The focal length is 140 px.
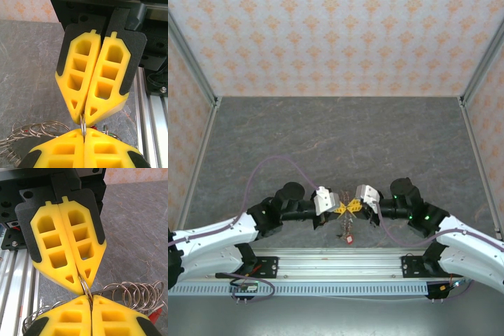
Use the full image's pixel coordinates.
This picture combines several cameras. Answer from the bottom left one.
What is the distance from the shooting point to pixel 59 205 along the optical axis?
0.091m

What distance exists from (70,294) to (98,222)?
20.1 centimetres

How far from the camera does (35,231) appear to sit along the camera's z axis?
8.8cm

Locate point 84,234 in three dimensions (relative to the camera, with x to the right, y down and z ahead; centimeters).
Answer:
(0.0, -1.3, 10.0)

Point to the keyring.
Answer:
[137,291]

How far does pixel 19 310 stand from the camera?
0.253 m

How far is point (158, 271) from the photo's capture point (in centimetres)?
29.1

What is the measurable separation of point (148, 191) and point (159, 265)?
0.388 meters

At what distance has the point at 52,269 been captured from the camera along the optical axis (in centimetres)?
8.8

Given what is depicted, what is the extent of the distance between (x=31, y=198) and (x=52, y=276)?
0.054 meters

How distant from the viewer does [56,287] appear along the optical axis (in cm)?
27.8

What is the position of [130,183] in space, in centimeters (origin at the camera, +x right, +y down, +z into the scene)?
(21.1, -31.1, 60.6)

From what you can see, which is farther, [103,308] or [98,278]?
[98,278]

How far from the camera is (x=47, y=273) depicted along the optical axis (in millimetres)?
88

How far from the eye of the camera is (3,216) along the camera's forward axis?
4.46 inches

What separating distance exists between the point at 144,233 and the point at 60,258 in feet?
1.125

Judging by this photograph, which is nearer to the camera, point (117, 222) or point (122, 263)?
point (122, 263)
